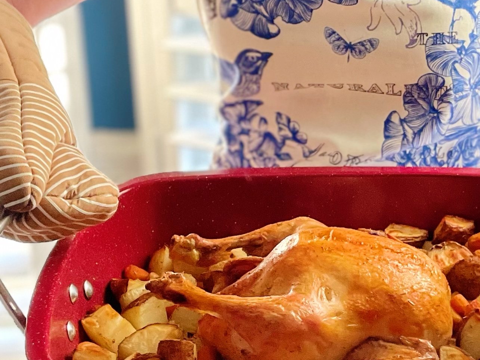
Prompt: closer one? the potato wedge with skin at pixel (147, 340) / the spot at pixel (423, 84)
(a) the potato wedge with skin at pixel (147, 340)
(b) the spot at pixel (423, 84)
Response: (a) the potato wedge with skin at pixel (147, 340)

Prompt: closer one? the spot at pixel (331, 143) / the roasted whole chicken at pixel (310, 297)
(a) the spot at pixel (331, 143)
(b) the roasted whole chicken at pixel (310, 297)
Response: (b) the roasted whole chicken at pixel (310, 297)

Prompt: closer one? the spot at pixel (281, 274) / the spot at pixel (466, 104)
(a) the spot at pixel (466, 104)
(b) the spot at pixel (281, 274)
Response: (b) the spot at pixel (281, 274)

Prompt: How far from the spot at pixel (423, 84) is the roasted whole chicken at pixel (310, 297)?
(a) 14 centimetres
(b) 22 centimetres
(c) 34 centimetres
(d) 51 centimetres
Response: (c) 34 centimetres

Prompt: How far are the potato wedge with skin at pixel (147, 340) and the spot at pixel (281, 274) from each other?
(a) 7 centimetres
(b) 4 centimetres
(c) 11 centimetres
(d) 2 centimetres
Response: (c) 11 centimetres

